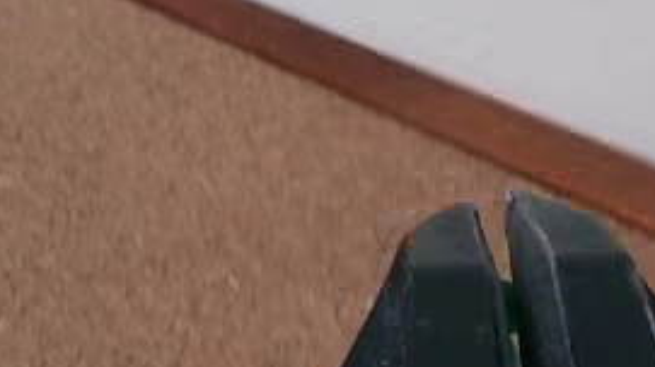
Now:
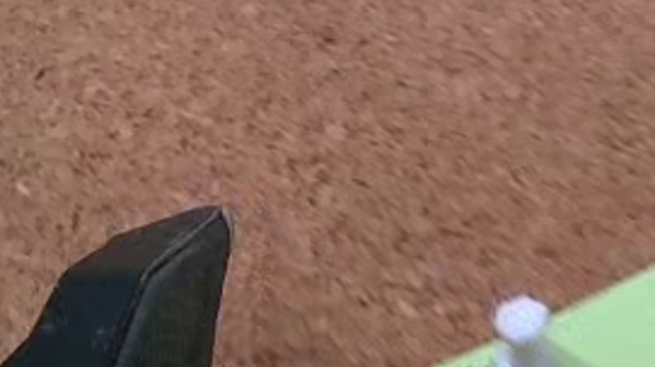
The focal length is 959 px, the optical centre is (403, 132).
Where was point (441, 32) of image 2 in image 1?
out of view
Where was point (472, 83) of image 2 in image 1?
out of view
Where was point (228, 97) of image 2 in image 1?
out of view
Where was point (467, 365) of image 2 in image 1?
out of view
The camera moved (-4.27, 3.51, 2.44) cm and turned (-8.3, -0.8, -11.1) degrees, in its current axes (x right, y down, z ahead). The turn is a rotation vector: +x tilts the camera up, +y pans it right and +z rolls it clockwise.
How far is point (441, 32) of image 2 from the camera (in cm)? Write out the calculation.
Match in image 1: out of view, so can't triangulate
Depth by eye ≈ 16.2 cm
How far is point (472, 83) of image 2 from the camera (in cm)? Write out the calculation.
Match in image 1: out of view, so can't triangulate
Depth by eye ≈ 15.5 cm
